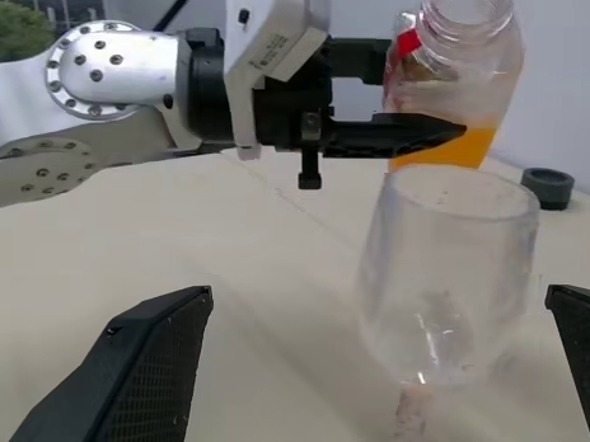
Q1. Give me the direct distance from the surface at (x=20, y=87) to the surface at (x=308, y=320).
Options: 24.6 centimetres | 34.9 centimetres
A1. 24.6 centimetres

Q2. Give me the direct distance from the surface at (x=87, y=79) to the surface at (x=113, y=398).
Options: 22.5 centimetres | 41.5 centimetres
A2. 22.5 centimetres

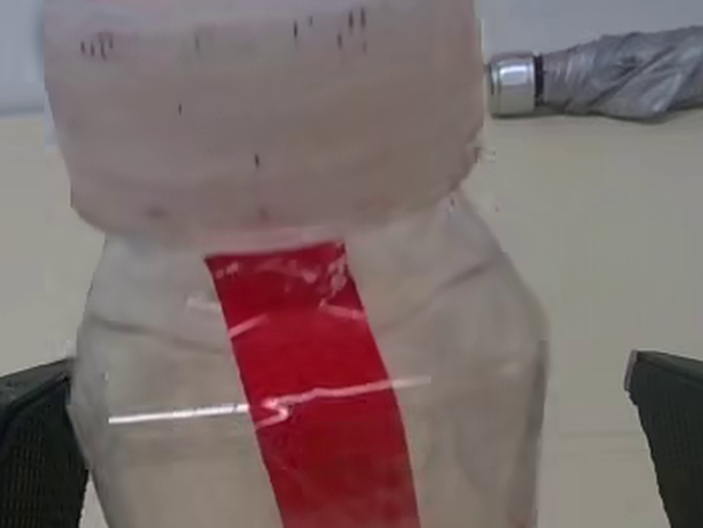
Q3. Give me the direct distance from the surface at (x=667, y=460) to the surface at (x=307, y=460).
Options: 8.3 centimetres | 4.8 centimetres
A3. 4.8 centimetres

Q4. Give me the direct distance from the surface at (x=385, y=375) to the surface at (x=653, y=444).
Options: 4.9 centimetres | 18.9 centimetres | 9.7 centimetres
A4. 4.9 centimetres

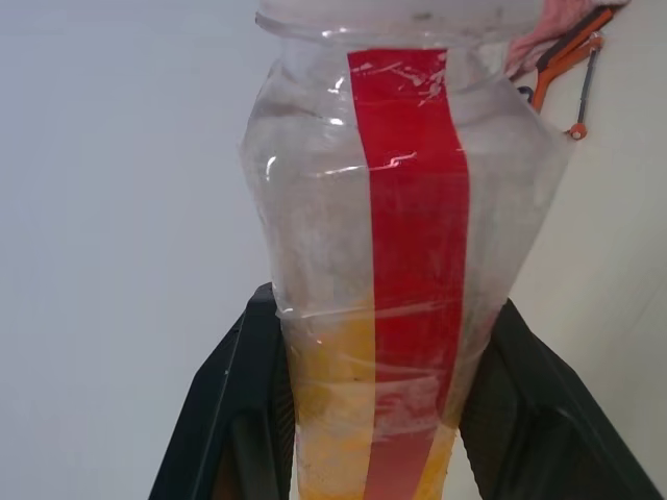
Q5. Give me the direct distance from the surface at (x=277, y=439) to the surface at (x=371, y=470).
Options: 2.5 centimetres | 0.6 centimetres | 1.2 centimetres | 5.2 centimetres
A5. 2.5 centimetres

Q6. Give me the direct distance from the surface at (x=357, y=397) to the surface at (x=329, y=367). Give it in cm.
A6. 0.7 centimetres

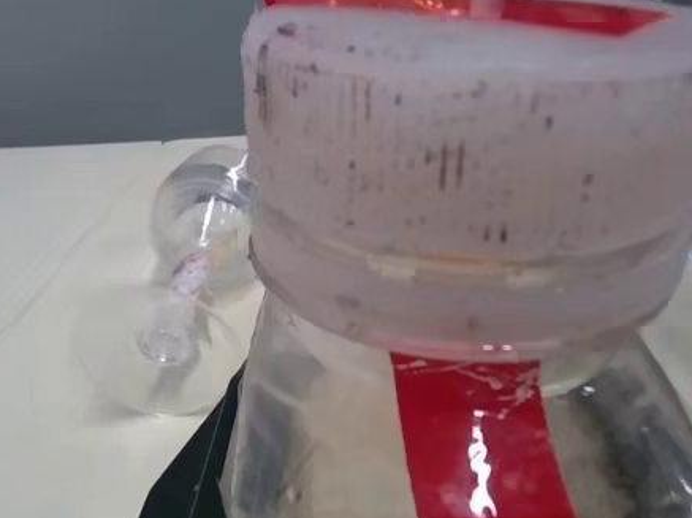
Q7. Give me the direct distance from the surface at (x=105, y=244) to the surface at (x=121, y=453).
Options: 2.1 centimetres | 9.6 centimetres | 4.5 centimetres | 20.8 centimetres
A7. 20.8 centimetres

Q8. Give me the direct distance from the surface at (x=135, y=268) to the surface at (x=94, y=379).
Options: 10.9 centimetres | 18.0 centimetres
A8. 10.9 centimetres

